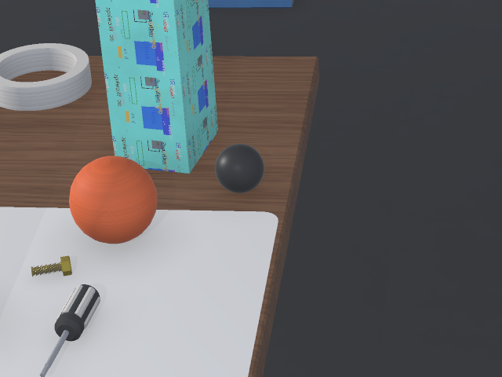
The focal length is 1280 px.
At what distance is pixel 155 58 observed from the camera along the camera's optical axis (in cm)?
102.0

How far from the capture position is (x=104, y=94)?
3.961 feet

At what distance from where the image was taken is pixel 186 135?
3.444 ft

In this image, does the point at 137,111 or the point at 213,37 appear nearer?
the point at 137,111

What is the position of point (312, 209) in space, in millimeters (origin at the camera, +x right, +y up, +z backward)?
(107, -36, -2221)

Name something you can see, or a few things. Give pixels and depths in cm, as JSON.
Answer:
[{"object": "bolt", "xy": [53, 268], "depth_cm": 94.2}]

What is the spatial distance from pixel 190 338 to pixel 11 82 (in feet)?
1.355

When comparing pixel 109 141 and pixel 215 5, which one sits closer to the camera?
pixel 109 141

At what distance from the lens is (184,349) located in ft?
2.825

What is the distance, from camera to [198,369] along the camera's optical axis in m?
0.842

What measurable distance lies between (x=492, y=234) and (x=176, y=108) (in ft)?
3.888

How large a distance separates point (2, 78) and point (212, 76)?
0.220m

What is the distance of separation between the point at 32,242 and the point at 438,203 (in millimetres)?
1323

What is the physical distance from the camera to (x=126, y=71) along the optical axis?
103.5cm

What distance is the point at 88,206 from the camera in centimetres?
94.2

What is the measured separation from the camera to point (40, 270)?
94.0 centimetres

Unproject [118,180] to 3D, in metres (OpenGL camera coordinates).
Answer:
(-0.097, 0.006, -0.942)

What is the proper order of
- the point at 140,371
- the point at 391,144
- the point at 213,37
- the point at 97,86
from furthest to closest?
the point at 213,37 > the point at 391,144 > the point at 97,86 > the point at 140,371
